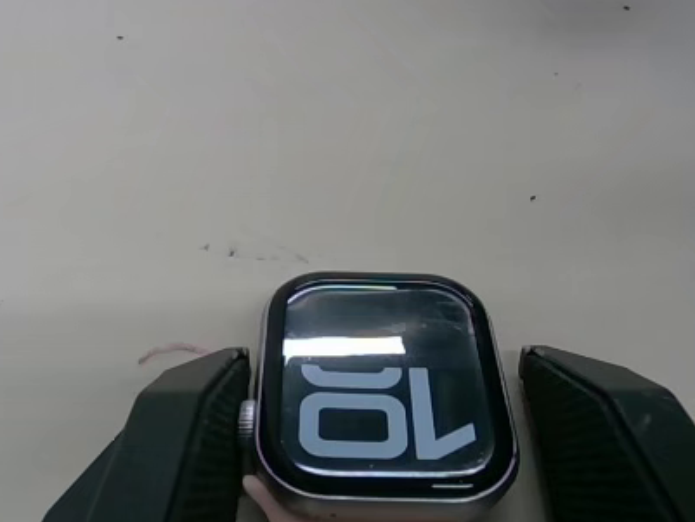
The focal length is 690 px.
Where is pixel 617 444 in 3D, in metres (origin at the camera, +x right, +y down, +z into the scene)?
(0.028, 0.019, 0.069)

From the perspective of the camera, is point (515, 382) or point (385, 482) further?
point (515, 382)

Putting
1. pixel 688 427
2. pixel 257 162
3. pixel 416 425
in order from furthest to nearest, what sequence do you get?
1. pixel 257 162
2. pixel 416 425
3. pixel 688 427

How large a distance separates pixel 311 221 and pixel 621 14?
0.11 metres

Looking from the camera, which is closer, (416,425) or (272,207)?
(416,425)

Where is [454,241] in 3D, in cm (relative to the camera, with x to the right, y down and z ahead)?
(2.0, -0.3, 12.7)

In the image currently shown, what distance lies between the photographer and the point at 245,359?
96mm

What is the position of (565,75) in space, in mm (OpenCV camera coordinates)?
(50, -43, 161)

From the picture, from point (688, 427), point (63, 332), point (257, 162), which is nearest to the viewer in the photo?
point (688, 427)

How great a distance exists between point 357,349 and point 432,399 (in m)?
0.01

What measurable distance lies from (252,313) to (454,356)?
0.125 ft

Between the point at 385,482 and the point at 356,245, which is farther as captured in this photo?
the point at 356,245

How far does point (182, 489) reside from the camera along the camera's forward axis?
0.06m

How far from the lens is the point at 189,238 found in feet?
0.41

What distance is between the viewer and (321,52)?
6.35 inches

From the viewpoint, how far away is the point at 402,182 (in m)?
0.14

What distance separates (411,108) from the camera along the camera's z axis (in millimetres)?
150

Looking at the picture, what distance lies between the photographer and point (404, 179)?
0.14m

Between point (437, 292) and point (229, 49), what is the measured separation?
0.09 metres

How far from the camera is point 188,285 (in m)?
0.12

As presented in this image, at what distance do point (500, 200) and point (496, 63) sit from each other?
0.04 meters

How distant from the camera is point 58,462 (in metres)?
0.10
